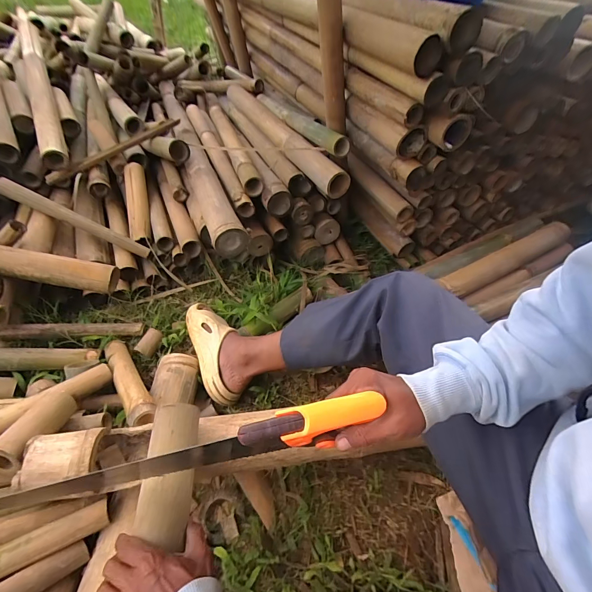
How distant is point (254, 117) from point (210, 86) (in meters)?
0.60

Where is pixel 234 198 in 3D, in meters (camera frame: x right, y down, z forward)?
(-0.170, -0.268, 0.908)

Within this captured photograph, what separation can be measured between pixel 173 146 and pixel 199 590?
979 millimetres

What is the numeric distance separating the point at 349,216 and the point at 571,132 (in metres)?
0.67

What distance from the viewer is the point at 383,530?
57.8 cm

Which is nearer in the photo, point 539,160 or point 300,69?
point 539,160

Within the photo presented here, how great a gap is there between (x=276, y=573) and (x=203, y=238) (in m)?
0.77

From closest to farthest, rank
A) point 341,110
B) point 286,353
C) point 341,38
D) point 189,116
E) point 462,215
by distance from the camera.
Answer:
point 286,353 < point 341,38 < point 341,110 < point 462,215 < point 189,116

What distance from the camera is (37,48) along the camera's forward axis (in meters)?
1.26

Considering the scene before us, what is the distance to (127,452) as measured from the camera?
0.54 m

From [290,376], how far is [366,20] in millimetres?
810

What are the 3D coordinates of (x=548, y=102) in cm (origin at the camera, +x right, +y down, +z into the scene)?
(62.9, -48.1, 82.2)

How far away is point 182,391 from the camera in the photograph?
2.156 feet

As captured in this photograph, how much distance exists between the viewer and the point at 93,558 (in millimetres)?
464

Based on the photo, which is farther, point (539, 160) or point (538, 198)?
point (538, 198)

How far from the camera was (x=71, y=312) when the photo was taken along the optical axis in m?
0.87

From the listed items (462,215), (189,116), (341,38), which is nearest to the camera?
(341,38)

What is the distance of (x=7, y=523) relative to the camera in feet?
1.48

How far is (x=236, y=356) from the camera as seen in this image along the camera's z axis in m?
0.69

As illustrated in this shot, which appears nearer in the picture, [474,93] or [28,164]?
[474,93]

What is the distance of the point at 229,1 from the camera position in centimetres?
138.2

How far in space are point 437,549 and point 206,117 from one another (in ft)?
5.01

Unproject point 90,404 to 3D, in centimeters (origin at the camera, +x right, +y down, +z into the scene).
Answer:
(-40.8, 21.5, 65.4)
